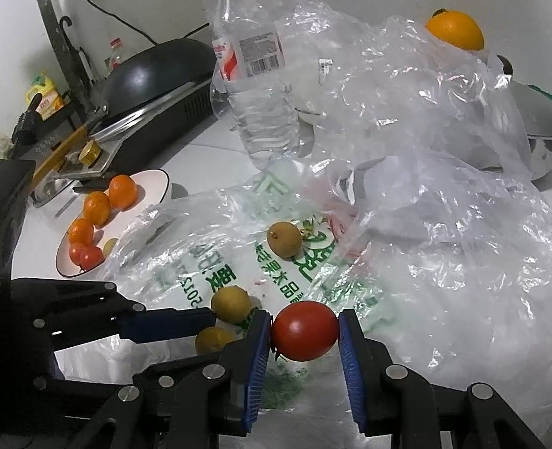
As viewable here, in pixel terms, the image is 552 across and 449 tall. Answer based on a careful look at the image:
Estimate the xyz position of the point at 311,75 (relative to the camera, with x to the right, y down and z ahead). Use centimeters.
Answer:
(3.9, -18.0, 31.2)

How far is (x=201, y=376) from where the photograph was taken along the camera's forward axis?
0.245ft

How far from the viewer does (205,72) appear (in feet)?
1.628

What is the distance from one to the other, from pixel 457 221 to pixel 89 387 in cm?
18.7

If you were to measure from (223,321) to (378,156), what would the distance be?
0.146 meters

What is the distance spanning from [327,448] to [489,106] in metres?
0.185

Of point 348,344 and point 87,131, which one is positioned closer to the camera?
point 348,344

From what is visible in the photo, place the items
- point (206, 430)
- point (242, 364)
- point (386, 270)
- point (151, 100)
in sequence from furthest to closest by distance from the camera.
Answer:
1. point (151, 100)
2. point (386, 270)
3. point (242, 364)
4. point (206, 430)

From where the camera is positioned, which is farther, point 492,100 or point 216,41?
point 216,41

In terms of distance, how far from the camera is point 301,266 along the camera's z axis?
8.01 inches

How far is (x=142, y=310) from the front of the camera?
0.146m

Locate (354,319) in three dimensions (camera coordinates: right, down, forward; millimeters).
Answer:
(30, 37, 105)

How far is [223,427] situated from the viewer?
62 millimetres

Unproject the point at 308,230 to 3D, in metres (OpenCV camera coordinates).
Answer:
(0.026, 0.005, 0.225)

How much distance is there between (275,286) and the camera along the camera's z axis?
197 millimetres

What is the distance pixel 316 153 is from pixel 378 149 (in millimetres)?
65

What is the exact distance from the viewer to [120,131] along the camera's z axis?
0.406 meters

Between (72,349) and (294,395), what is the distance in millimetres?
206

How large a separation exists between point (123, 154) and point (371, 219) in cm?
37.0

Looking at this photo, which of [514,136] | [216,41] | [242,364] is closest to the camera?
[242,364]

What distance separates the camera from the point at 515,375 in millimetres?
70

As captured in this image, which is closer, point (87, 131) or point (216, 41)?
point (216, 41)

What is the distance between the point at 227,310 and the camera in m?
0.172
